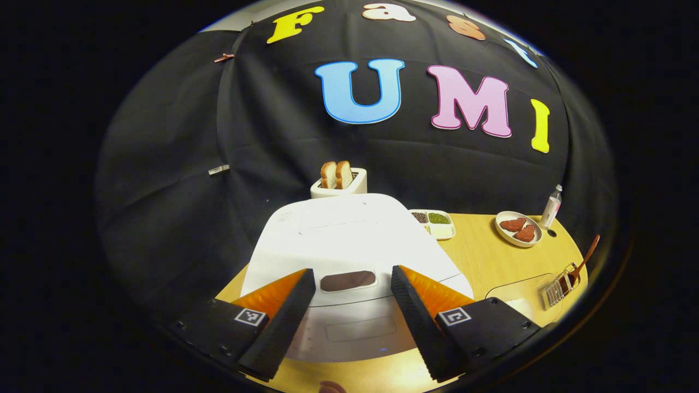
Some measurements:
1. How far would I have to move to get from the toaster at (355, 186) to the spot at pixel (435, 206) in a straight line?
a: 0.587 m
b: 0.909 m
c: 0.245 m
d: 0.379 m
d
2. Please identify which of the spot at pixel (280, 312) and the toaster at (355, 186) is nearest the camera.
a: the spot at pixel (280, 312)
b: the toaster at (355, 186)
a
3. Estimate depth: the spot at pixel (215, 284).
a: 1.025 m
b: 3.334 m
c: 1.849 m
d: 0.568 m
d
4. So which is further, the spot at pixel (464, 212) or the spot at pixel (332, 71)?
a: the spot at pixel (464, 212)
b: the spot at pixel (332, 71)
a
5. Answer this for the image: the spot at pixel (440, 164) closer to the camera than the spot at pixel (229, 189)?
a: Yes
b: No
a
6. Distance from the spot at pixel (229, 189) to the spot at pixel (332, 71)?
a: 0.729 m
b: 0.457 m
a
7. From where this photo was taken, how far away is the spot at pixel (435, 206)?
a: 0.304 m
b: 0.643 m
b
8. How far apart are the spot at pixel (440, 164) and the spot at pixel (215, 284) in real space, point to point?
a: 1.170 m
b: 0.738 m
c: 0.293 m
d: 0.465 m
a
